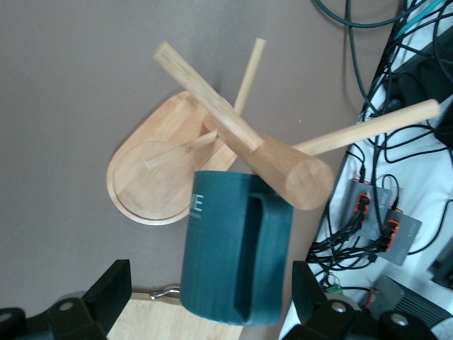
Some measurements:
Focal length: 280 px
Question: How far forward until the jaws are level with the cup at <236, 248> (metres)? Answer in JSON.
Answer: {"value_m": 0.009}

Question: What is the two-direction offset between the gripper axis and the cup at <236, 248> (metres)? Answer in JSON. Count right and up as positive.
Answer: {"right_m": 0.015, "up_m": 0.015}

